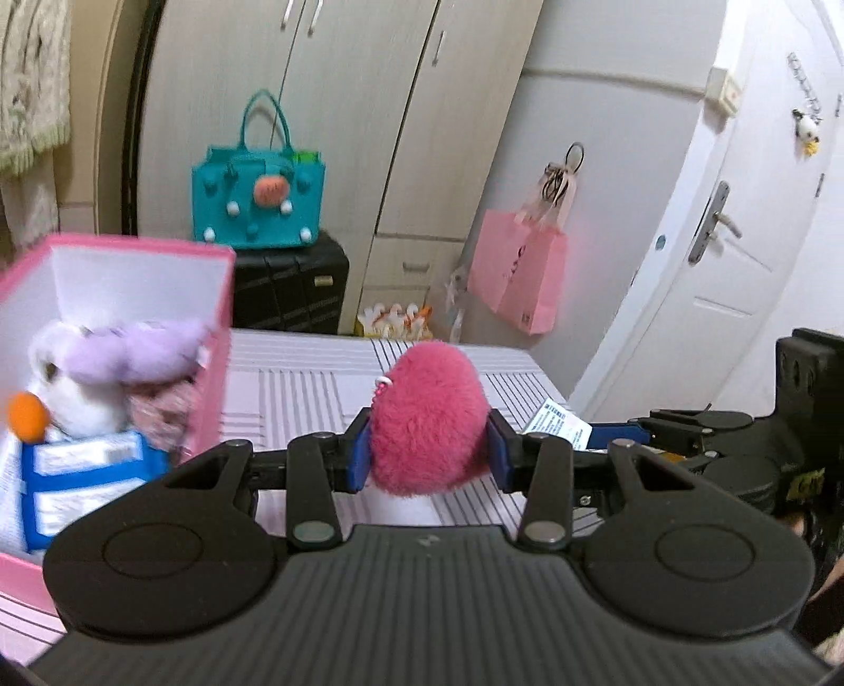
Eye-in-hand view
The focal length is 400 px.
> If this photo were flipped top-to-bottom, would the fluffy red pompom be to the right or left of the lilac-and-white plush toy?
Right
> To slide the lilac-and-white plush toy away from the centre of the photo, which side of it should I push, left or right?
Right
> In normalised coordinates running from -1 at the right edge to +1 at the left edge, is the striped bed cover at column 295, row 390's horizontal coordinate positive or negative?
Positive
